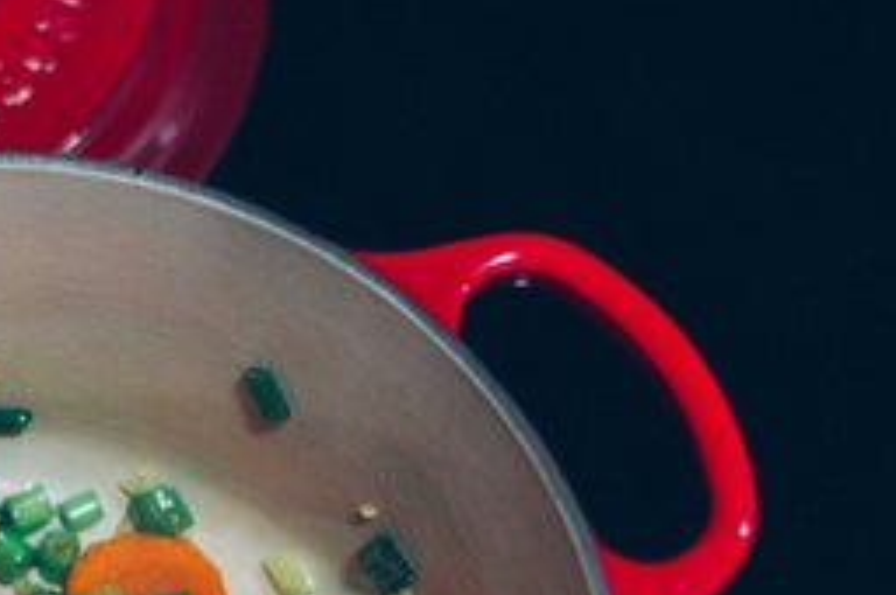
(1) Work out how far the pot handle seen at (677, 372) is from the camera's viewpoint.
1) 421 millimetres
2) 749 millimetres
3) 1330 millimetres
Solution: 1) 421 millimetres
